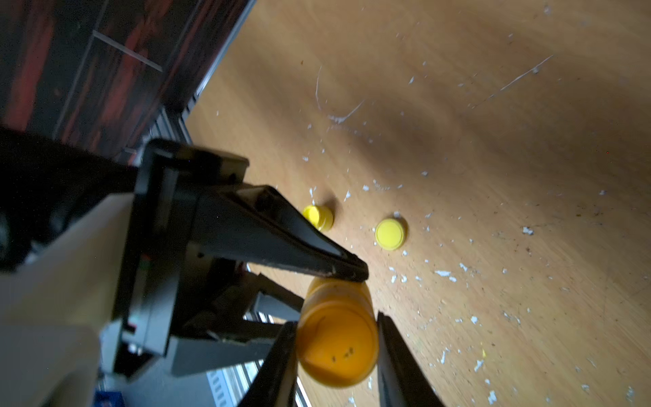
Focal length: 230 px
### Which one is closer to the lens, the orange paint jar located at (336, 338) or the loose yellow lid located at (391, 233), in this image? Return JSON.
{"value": "orange paint jar"}

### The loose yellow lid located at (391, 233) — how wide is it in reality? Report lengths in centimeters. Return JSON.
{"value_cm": 3.2}

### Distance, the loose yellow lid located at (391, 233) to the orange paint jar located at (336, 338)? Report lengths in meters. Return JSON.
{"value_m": 0.185}

